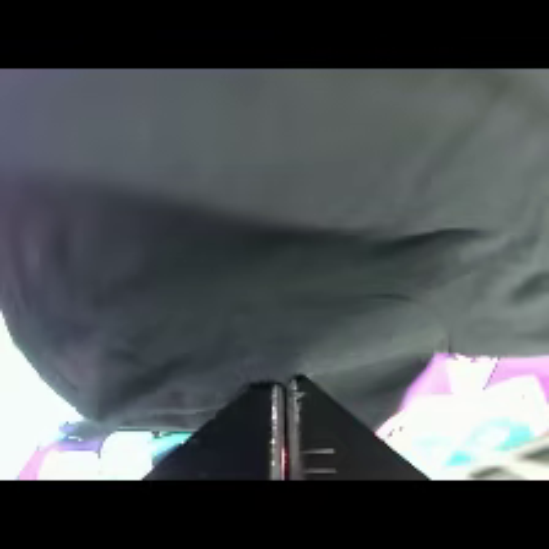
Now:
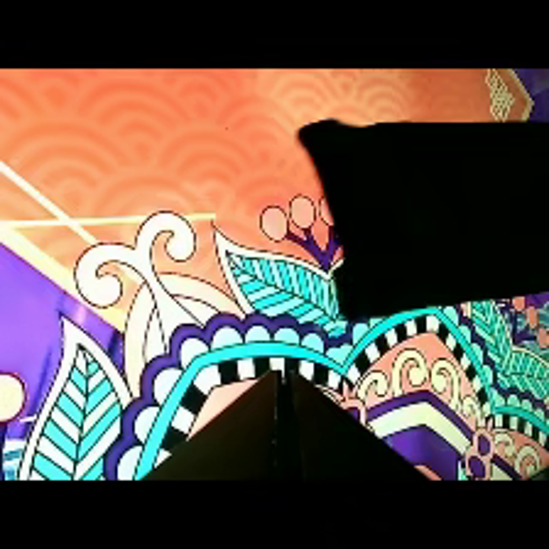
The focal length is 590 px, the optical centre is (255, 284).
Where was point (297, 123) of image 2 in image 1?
out of view
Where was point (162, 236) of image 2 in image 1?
out of view
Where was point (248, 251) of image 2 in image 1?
out of view
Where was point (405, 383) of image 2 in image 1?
out of view
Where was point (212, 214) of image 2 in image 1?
out of view
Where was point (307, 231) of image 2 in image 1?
out of view
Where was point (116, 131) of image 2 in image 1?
out of view
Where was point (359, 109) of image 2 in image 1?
out of view
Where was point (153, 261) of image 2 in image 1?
out of view
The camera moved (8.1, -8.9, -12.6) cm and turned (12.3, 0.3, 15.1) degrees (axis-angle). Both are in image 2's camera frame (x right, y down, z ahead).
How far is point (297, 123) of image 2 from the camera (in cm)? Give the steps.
Match in image 1: out of view, so can't triangulate
Estimated depth: about 54.9 cm
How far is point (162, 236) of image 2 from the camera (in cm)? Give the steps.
Match in image 1: out of view, so can't triangulate
Estimated depth: about 45.3 cm
